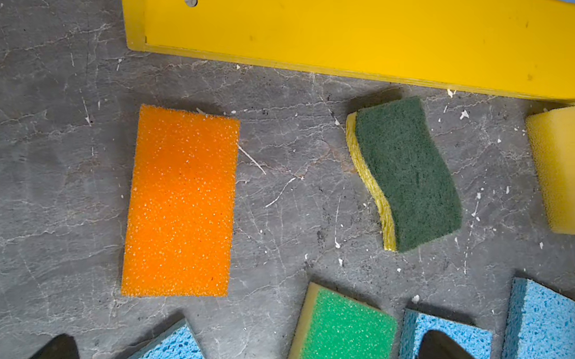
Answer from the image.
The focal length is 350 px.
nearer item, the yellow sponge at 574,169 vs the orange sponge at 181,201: The orange sponge
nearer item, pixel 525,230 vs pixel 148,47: Pixel 148,47
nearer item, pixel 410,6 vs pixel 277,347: Pixel 277,347
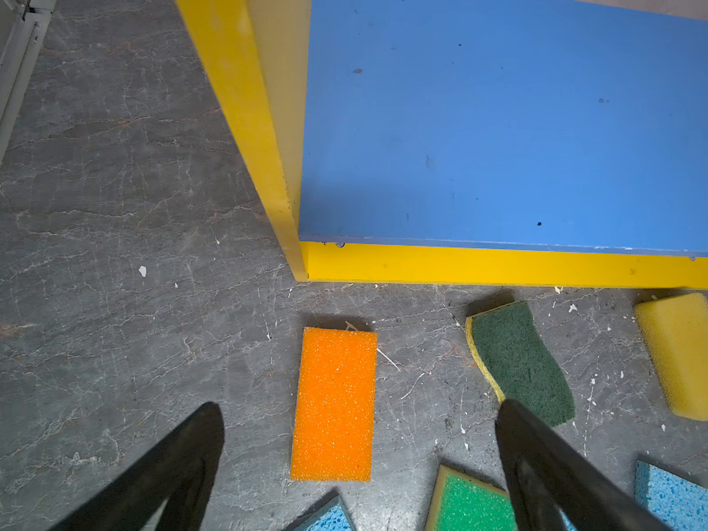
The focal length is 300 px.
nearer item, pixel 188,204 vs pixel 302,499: Pixel 302,499
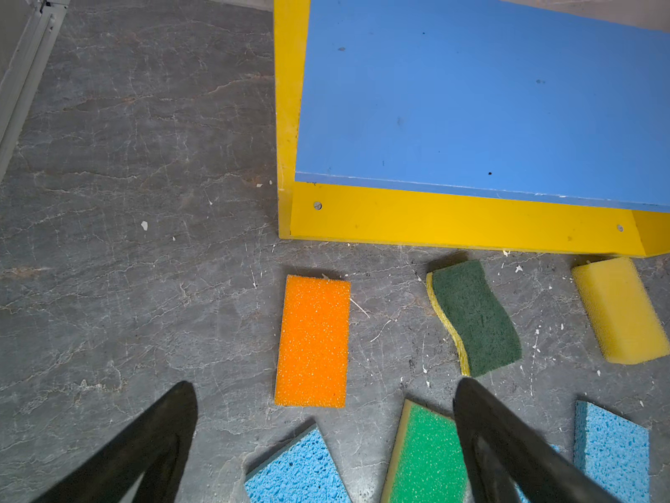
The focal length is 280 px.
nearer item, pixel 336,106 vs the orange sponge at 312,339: Pixel 336,106
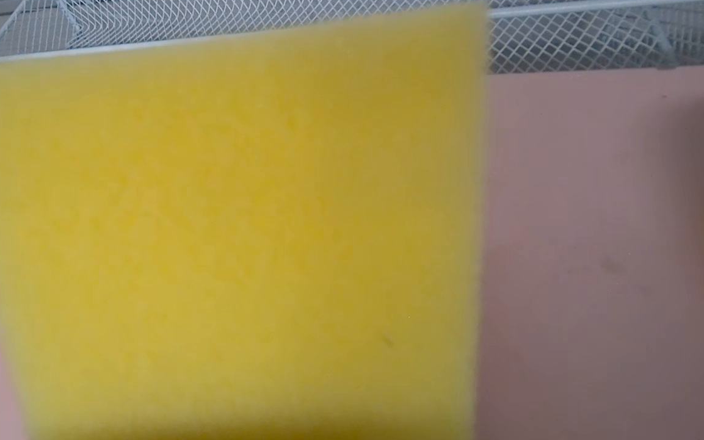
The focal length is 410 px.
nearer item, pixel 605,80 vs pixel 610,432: Pixel 610,432
